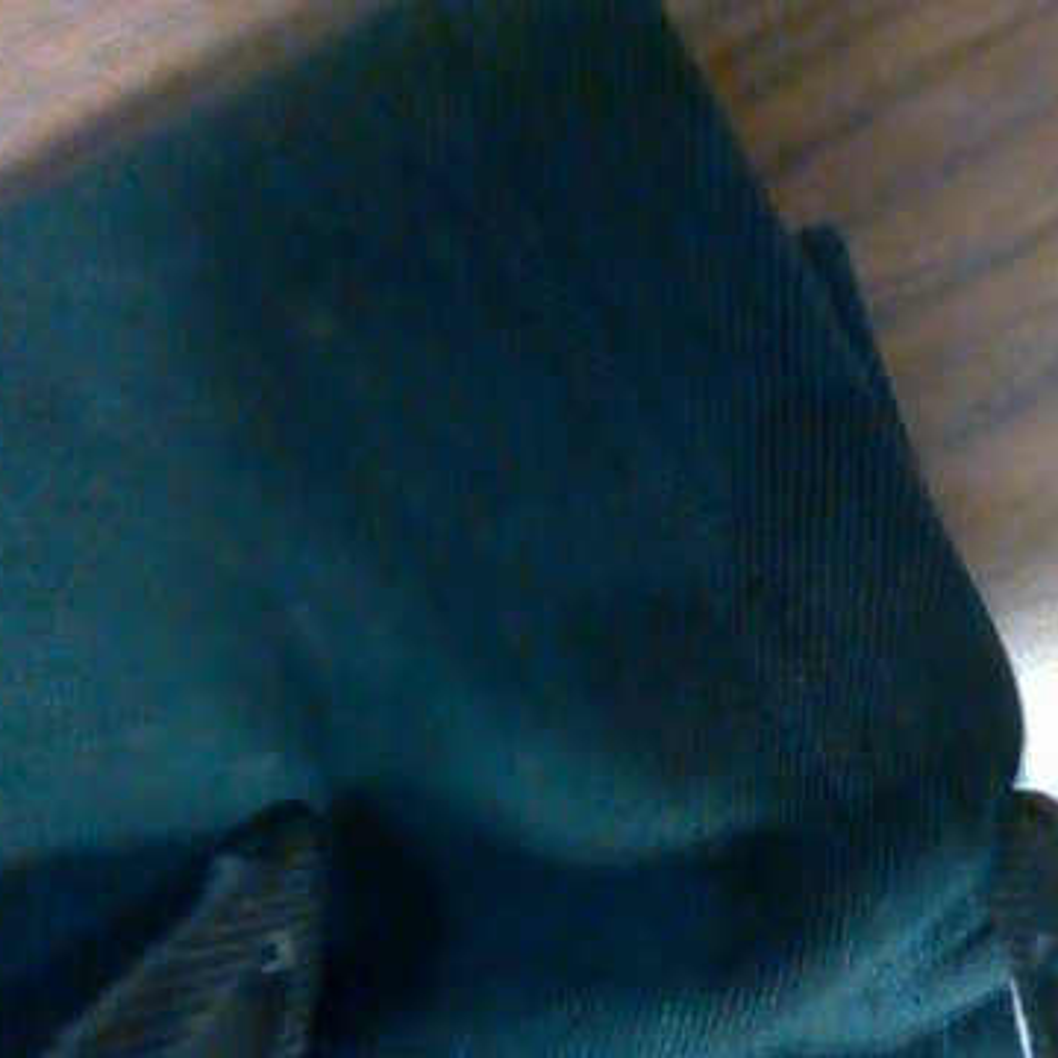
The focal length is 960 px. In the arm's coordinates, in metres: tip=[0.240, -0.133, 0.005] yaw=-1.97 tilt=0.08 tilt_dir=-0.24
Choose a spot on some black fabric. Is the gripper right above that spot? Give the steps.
Black fabric: pixel (324, 471)
Going straight down, the gripper lands at: (650, 871)
Error right in the image ≈ -0.034 m
Error up in the image ≈ 0.037 m
Image right, in the arm's axes = (cos(yaw), sin(yaw)) = (cos(-1.97), sin(-1.97)) = (-0.389, -0.921)
Image up, in the arm's axes = (-sin(yaw), cos(yaw)) = (0.921, -0.389)
Move = error right × image right + error up × image up = -0.034 × (-0.389, -0.921) + 0.037 × (0.921, -0.389) = (0.047, 0.017) m
Target = tip + move = (0.240, -0.133) + (0.047, 0.017) = (0.287, -0.116) m
Length of the move = √(0.047² + 0.017²) = 0.050 m
Lined up (within 0.02 m)? 0.050 ≥ 0.02, so no
